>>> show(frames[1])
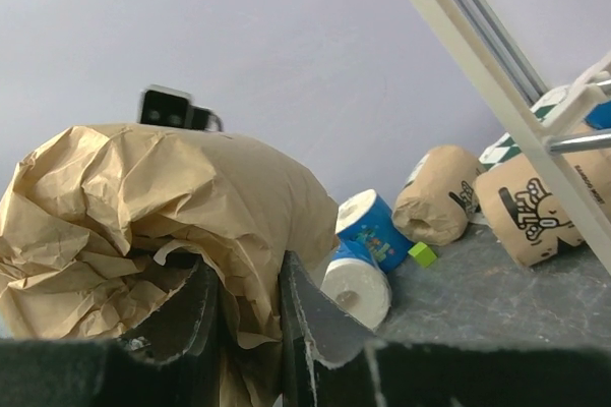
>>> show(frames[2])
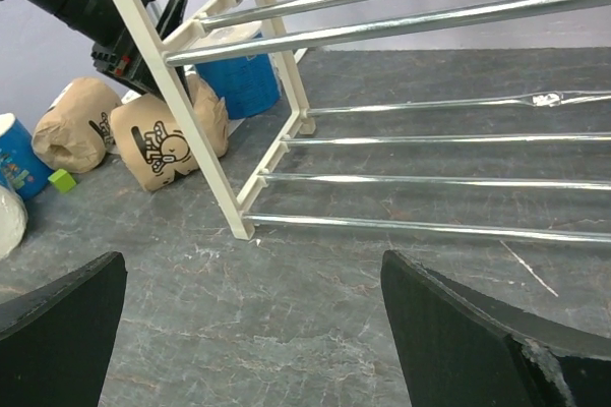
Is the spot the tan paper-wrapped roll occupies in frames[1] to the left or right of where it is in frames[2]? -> right
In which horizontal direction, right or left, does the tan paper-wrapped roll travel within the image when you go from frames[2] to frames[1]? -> right
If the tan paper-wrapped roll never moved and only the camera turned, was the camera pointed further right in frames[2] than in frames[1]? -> yes
